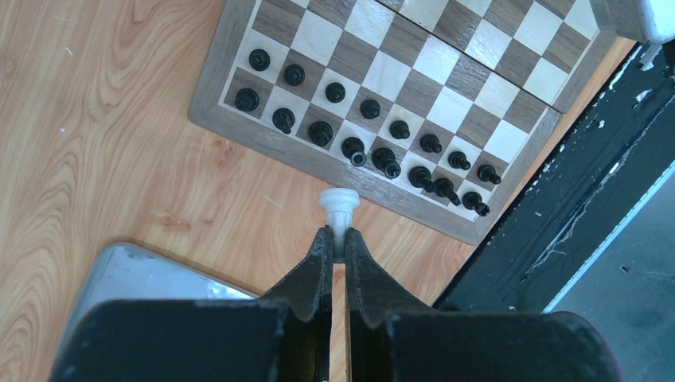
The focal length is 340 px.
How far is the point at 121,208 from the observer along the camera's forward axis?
0.316 m

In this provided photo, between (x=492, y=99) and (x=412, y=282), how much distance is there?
0.203m

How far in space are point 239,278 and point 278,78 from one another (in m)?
0.205

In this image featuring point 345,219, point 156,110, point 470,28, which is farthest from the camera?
point 156,110

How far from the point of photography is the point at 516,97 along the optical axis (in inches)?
11.44

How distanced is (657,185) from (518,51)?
0.774 ft

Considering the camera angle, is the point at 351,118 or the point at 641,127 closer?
the point at 351,118

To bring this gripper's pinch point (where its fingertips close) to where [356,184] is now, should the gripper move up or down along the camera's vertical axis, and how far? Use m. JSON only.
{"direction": "up", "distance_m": 0.026}

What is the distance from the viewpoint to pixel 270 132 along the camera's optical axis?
281mm

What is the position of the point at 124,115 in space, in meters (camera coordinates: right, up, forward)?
(-0.185, 0.066, 0.288)

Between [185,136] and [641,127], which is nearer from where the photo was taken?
[185,136]

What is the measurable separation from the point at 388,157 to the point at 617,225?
0.284 meters

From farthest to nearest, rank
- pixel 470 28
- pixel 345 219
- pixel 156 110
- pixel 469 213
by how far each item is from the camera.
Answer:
pixel 469 213 → pixel 156 110 → pixel 470 28 → pixel 345 219

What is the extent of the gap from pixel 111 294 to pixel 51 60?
21.7 centimetres

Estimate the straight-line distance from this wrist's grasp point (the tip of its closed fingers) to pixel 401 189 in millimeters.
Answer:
171

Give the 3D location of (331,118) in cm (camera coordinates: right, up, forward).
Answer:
(-1.0, 6.2, 28.2)

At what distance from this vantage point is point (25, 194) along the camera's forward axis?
0.302m

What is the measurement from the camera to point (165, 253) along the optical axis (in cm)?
33.6

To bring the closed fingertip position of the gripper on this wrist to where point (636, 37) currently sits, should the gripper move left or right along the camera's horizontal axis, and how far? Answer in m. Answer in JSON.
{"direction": "right", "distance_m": 0.096}

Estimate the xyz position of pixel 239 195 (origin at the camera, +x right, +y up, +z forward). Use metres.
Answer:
(-0.098, -0.001, 0.323)

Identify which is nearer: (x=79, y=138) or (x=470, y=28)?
(x=470, y=28)

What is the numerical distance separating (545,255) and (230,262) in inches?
13.38

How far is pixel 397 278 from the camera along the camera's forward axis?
37.4cm

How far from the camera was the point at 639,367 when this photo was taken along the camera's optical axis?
0.459 meters

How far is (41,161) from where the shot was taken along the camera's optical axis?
0.294 meters

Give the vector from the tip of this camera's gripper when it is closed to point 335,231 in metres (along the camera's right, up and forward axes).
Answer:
(-0.002, 0.003, -0.015)

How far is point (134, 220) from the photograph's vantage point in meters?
0.321
